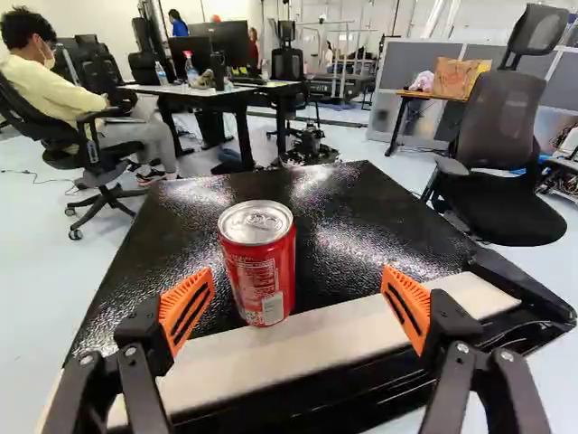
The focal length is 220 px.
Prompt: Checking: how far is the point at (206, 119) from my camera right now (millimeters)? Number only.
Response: 2970

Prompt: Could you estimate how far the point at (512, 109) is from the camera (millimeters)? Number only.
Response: 1020

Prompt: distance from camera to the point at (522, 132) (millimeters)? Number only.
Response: 1051

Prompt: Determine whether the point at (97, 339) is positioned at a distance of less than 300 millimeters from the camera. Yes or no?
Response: Yes.

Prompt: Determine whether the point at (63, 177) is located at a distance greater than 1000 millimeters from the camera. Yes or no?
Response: Yes.

